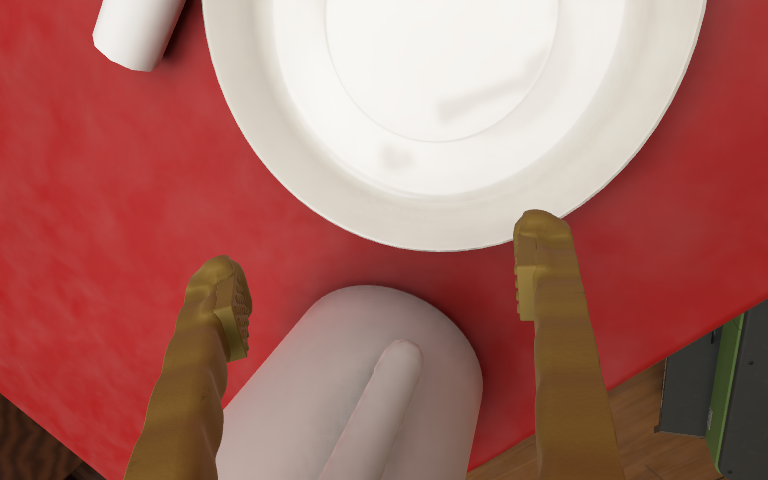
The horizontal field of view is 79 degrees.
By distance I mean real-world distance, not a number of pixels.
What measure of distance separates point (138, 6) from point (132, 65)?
0.139 feet

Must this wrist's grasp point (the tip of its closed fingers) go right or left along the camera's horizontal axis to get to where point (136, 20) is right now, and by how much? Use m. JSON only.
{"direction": "left", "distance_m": 0.160}

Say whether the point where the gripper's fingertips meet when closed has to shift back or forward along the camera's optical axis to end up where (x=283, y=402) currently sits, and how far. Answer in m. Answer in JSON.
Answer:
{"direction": "forward", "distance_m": 0.091}

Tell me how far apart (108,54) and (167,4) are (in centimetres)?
5.6

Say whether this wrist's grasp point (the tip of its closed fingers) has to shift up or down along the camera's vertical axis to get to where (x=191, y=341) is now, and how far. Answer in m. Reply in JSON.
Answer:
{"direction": "down", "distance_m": 0.018}

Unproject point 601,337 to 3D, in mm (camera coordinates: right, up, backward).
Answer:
(156, -70, -337)

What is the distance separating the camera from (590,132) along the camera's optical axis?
261 millimetres

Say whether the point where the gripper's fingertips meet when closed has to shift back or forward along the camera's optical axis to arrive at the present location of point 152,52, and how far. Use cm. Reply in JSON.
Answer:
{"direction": "forward", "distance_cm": 15.5}

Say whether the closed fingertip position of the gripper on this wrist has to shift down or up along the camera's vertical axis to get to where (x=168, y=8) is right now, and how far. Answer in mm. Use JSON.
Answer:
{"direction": "up", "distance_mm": 161}

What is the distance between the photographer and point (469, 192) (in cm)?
30.4

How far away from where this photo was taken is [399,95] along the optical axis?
0.996 ft

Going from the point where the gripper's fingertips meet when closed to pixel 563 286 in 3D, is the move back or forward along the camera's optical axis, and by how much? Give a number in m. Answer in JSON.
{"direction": "back", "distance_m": 0.055}

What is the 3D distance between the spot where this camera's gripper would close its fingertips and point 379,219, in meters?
0.14

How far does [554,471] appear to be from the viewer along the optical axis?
0.07 meters

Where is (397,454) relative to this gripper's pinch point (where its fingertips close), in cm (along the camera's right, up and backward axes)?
(0.9, -10.7, -7.9)

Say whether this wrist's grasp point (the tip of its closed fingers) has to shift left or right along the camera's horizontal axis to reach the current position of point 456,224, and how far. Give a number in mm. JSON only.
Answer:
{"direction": "right", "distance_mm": 48}

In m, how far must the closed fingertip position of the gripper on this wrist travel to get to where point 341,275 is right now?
0.22

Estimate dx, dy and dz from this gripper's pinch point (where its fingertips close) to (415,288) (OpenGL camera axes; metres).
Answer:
(0.027, -0.030, -0.197)

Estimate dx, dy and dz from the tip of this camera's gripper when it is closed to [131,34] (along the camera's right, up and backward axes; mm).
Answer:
(-166, 145, -139)

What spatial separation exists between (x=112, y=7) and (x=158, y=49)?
3.5 cm
